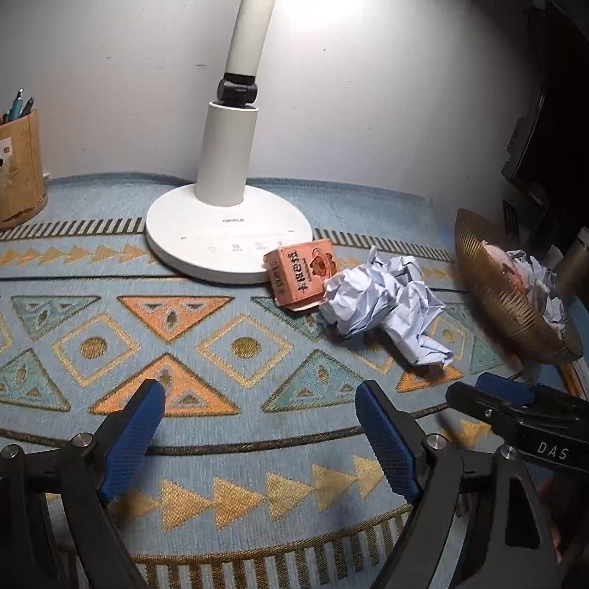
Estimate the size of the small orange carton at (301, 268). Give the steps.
Physical size ≈ 4.8 cm
Edges: (296, 244), (309, 307)
Size in the image = √((309 − 296)² + (307 − 244)²) = 64 px
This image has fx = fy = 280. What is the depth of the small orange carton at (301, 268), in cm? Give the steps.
Depth = focal length × physical size / size in the image = 280 × 4.8 / 64 = 21.0 cm
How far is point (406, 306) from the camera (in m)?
0.193
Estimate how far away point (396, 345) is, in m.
0.191
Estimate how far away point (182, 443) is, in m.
0.133
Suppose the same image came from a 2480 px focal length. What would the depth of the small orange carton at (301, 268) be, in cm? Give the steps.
Depth = focal length × physical size / size in the image = 2480 × 4.8 / 64 = 186.0 cm
